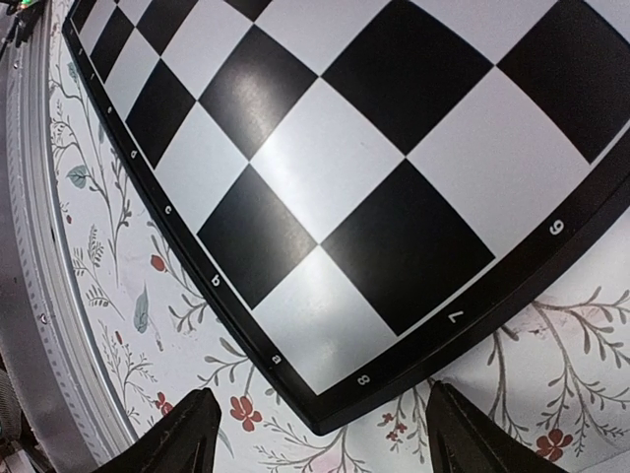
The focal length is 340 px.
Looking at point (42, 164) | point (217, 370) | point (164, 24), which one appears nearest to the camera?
point (164, 24)

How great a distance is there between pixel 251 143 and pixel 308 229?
3.0cm

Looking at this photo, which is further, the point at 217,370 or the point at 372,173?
the point at 217,370

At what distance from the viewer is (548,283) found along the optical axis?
65mm

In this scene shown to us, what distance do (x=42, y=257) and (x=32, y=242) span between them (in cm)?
2.1

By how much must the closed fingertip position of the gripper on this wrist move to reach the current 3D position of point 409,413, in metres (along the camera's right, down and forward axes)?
(0.030, 0.007, 0.005)

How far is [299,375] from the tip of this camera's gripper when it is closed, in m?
0.01

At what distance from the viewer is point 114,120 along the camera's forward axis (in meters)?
0.12

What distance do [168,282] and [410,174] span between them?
11.5 centimetres

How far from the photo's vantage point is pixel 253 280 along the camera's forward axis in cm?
9.8

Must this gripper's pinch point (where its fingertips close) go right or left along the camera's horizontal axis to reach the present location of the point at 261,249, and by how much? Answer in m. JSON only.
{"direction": "left", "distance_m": 0.017}

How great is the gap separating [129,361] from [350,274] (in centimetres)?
15.8

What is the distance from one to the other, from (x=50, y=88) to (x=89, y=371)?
0.22 metres

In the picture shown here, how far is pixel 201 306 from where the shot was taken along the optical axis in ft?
0.43

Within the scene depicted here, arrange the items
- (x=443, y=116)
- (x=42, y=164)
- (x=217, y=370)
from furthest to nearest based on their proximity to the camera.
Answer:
(x=42, y=164), (x=217, y=370), (x=443, y=116)

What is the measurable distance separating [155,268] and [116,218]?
40 mm

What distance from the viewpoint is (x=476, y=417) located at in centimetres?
7.0

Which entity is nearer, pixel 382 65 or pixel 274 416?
pixel 382 65

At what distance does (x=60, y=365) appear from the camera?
0.22 meters

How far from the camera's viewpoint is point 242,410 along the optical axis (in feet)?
0.43

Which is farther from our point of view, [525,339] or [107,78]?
[107,78]

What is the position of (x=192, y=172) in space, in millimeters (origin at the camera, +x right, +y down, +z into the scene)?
(-41, -20, 104)

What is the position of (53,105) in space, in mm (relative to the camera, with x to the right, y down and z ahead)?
(-201, -98, 188)

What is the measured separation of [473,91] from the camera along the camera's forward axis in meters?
0.07

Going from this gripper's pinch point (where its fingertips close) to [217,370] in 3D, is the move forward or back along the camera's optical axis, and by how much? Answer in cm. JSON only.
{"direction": "forward", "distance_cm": 4.0}

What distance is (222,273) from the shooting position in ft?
0.34

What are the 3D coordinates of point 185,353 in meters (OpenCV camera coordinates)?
(-0.061, 0.055, 0.141)
